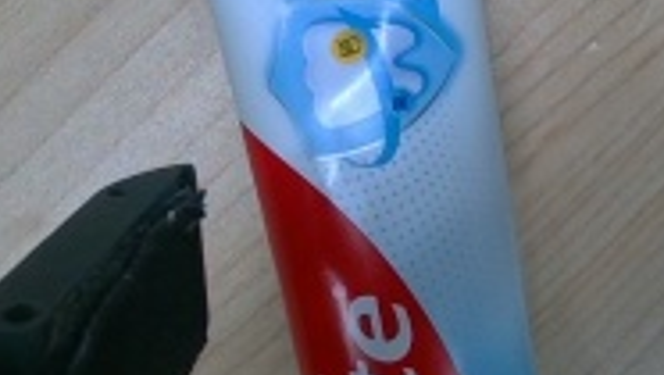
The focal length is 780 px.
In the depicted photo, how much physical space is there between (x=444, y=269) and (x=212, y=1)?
0.06 meters

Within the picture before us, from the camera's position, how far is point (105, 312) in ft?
0.24

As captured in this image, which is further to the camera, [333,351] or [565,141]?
[565,141]

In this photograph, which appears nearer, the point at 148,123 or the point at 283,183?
the point at 283,183

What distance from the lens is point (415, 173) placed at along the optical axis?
0.12 metres

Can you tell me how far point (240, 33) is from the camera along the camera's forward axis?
12.9cm

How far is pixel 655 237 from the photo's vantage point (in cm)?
14.5

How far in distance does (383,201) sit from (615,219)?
0.171ft

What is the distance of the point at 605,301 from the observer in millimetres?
147

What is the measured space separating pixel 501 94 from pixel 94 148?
8.0 cm

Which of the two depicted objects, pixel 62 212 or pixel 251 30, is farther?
pixel 62 212

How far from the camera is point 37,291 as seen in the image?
0.07 meters

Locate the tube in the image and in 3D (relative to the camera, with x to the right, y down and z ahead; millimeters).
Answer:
(387, 166), at (9, -3, 123)

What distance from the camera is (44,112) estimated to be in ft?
0.52

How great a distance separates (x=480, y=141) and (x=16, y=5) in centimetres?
9.5

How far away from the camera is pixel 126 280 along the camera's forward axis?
0.08 meters

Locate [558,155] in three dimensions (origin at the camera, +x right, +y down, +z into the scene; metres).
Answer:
(0.044, -0.006, 0.146)

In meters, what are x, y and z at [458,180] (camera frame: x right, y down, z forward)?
(0.021, -0.001, 0.125)
